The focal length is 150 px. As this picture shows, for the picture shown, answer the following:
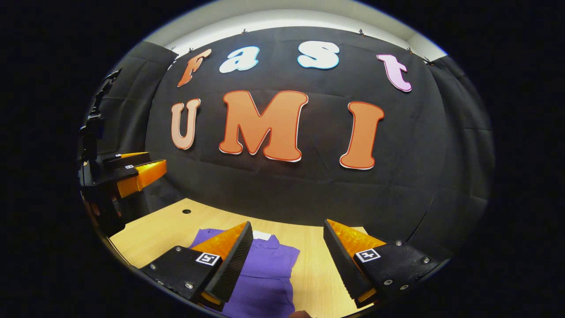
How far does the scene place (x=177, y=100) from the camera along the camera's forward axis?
22.46 inches

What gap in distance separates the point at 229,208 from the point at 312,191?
458 mm

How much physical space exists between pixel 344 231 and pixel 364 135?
48.3 centimetres

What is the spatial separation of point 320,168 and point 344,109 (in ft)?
0.91

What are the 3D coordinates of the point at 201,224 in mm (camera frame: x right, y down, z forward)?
(-389, 328, 528)

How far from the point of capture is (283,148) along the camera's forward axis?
0.54 meters

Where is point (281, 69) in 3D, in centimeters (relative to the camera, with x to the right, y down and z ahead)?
(-0.7, -43.0, 45.6)

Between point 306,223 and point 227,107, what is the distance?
2.371 ft

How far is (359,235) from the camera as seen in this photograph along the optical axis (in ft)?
0.32

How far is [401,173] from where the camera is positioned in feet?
1.59

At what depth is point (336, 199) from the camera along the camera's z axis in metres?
0.58

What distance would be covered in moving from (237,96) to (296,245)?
29.16 inches

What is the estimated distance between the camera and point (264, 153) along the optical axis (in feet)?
1.82

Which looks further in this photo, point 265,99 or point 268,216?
point 268,216

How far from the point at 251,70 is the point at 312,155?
49.4cm

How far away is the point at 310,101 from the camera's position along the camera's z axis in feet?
1.53

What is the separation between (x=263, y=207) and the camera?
2.154 feet

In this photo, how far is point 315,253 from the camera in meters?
0.44

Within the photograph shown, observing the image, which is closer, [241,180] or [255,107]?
[255,107]

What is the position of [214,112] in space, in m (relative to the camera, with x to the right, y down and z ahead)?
(-0.309, -0.255, 0.543)

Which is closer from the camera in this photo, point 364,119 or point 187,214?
point 364,119
